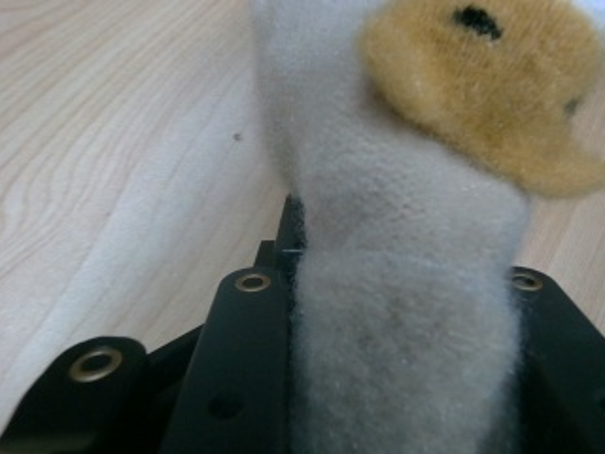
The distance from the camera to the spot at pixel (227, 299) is 76 mm.
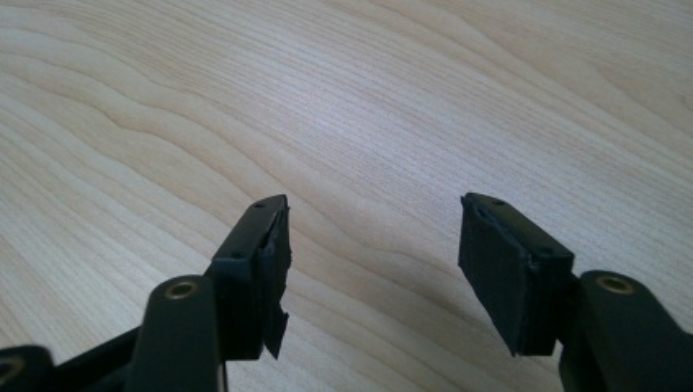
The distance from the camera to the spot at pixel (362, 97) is 160 mm.
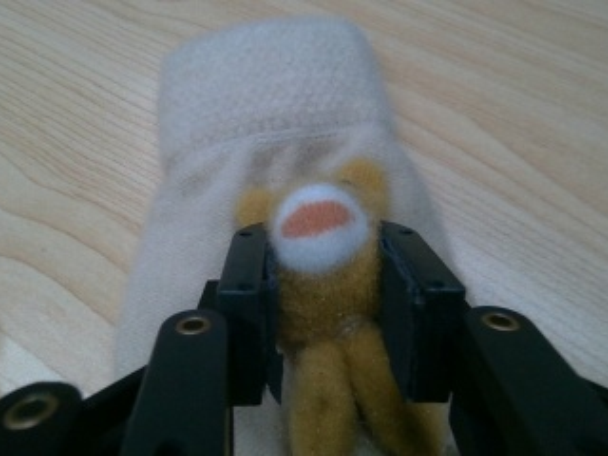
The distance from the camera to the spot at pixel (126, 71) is 159 mm.
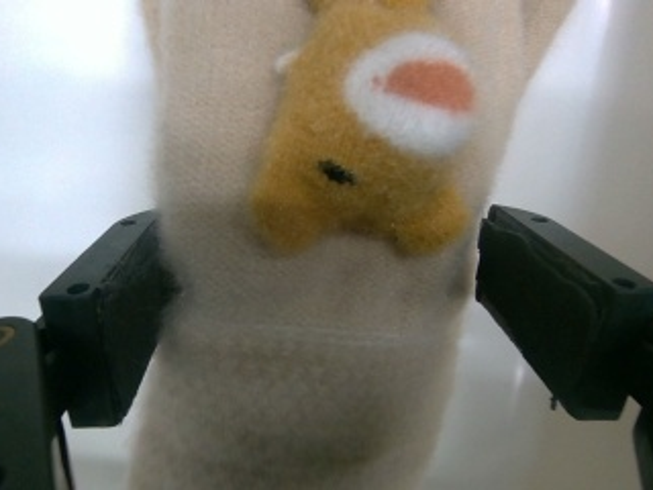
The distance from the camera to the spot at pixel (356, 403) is 90 mm.
